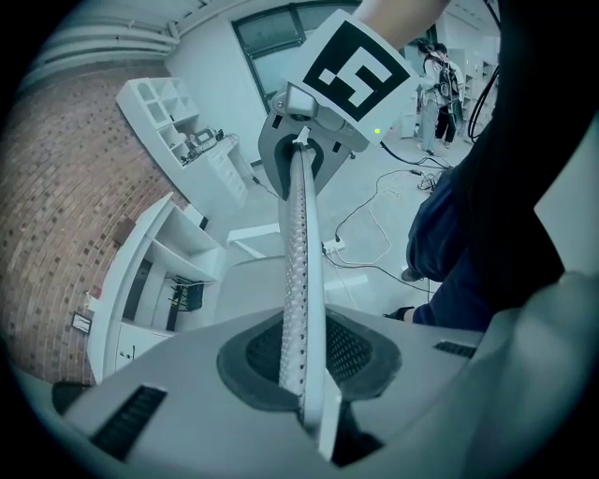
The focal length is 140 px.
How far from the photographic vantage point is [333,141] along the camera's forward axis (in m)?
0.125

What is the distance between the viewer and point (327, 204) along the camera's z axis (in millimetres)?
1286

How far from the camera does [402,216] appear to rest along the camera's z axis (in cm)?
100.9

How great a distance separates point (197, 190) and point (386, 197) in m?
1.959

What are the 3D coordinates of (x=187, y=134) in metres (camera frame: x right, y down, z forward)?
(-1.610, -1.453, 1.403)

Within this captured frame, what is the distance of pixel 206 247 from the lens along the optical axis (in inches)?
47.47

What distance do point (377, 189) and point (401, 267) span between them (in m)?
0.808

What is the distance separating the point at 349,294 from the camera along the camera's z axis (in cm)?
79.5

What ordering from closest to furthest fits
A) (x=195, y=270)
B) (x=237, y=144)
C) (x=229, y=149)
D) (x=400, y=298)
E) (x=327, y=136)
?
(x=327, y=136), (x=400, y=298), (x=195, y=270), (x=229, y=149), (x=237, y=144)

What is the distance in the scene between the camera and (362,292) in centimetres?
78.0

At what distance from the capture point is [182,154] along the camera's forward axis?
1157 mm

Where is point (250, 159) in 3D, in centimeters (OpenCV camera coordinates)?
(-89.8, -135.8, 221.9)

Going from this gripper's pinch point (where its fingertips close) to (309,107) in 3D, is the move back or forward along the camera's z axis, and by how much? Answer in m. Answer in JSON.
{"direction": "back", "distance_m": 0.028}

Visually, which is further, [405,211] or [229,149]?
[229,149]

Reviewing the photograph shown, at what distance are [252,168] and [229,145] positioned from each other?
710 mm

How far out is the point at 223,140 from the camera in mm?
1389

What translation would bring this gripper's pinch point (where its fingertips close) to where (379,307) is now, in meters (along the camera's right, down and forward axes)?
(0.439, 0.353, 0.592)

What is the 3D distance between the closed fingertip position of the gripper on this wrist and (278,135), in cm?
16.2

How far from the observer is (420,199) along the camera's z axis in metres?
1.059

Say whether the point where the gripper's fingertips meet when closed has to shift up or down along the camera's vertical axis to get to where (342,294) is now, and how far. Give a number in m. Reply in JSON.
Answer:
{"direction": "down", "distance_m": 0.296}

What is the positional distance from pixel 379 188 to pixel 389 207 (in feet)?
0.892

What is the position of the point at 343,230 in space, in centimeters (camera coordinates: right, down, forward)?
(32.9, -4.8, 107.1)

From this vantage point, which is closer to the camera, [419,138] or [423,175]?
[423,175]

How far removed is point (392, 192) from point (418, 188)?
1.035 ft

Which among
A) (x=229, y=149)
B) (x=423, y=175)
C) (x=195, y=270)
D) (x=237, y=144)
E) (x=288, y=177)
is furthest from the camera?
(x=237, y=144)

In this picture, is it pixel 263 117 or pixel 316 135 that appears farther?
pixel 263 117

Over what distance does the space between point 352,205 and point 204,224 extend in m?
1.788
